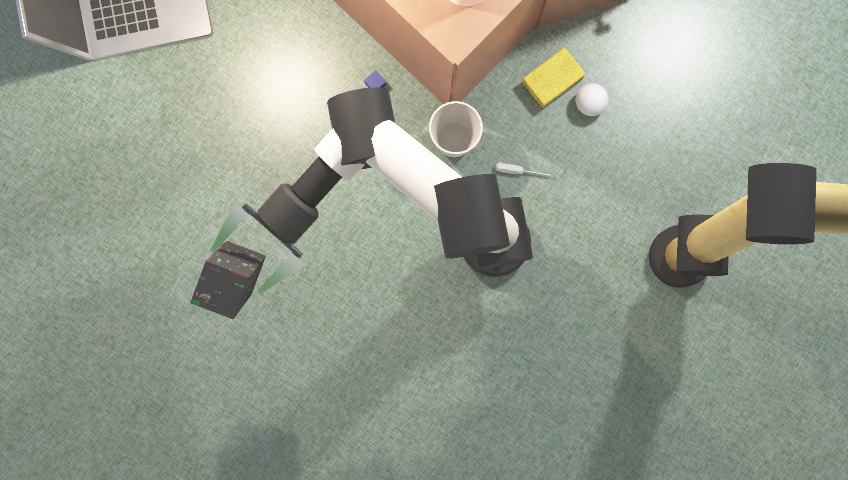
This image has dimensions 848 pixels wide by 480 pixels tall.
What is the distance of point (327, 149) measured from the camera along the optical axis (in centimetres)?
181.2

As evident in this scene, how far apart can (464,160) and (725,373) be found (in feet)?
1.91

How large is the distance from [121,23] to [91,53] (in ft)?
0.24

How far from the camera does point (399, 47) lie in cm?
210.9

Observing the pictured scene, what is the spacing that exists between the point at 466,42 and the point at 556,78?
325mm

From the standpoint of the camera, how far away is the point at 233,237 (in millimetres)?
2183

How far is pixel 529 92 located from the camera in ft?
7.24

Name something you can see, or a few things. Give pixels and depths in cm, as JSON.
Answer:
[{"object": "ball", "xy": [592, 99], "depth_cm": 215.5}, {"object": "sponge", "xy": [553, 78], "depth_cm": 218.0}]

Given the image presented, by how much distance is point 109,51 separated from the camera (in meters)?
2.21

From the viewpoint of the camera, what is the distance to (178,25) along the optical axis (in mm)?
2213

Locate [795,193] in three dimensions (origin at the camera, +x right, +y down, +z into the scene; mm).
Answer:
(442, -55, 1493)

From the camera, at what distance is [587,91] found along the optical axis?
2.16 meters

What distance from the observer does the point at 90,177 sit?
219.4cm

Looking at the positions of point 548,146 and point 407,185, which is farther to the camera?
point 548,146

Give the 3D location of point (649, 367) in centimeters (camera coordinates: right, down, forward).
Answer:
(38.8, 22.0, 216.0)

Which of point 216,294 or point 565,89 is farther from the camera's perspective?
point 565,89

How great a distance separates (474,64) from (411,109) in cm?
22.6
